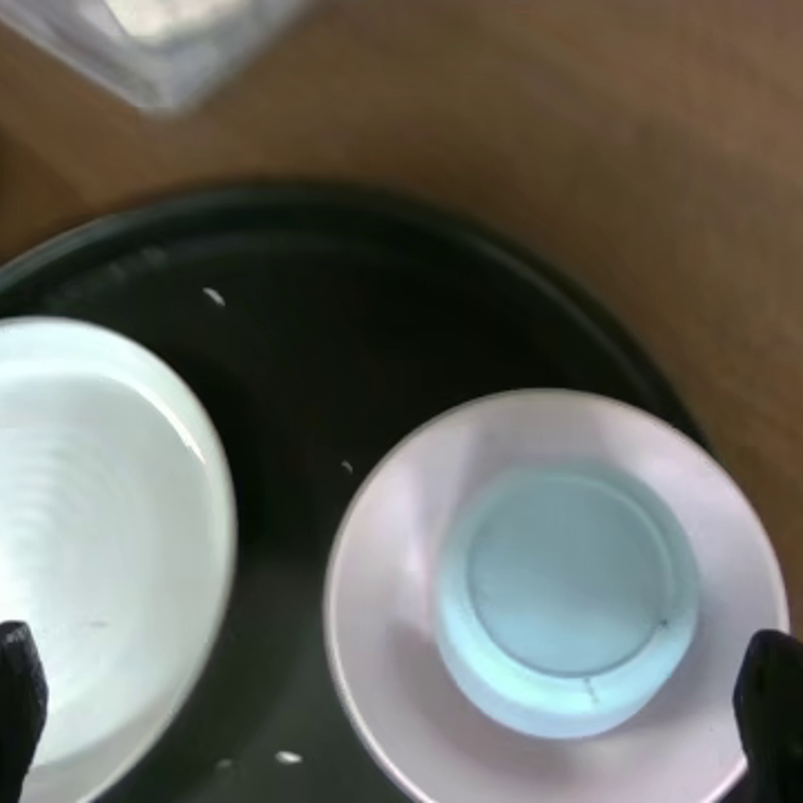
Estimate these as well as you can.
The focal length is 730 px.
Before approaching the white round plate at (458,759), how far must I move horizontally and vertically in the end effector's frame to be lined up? Aligning the claw with the white round plate at (458,759) in gripper coordinates takes 2.2 cm to the right and 10.6 cm down.
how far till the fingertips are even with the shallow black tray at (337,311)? 21.2 cm more.
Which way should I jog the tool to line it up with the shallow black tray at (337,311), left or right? left
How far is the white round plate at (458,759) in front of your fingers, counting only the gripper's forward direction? The white round plate at (458,759) is 7.1 cm ahead.
